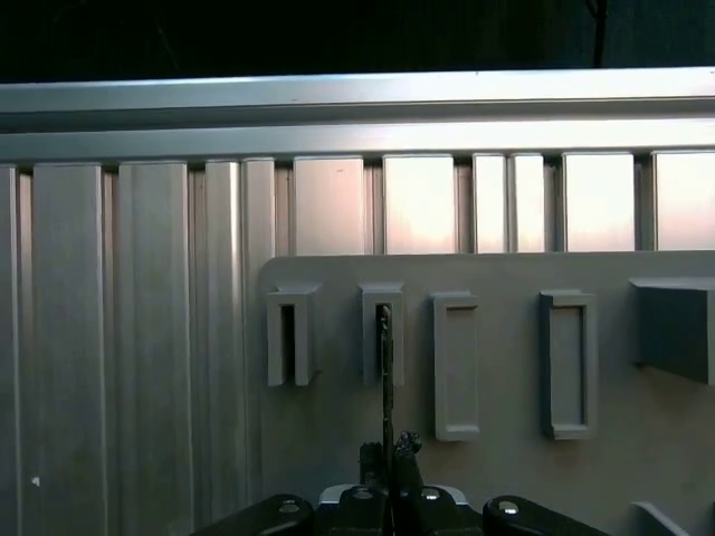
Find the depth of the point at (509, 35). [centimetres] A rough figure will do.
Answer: 99 centimetres
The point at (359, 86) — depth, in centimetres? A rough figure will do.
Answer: 20 centimetres
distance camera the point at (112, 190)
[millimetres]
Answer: 201 millimetres
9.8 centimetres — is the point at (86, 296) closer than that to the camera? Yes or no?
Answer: No
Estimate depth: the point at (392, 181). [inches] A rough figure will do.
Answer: 8 inches
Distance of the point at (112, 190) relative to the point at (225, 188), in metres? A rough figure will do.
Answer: 0.05 metres
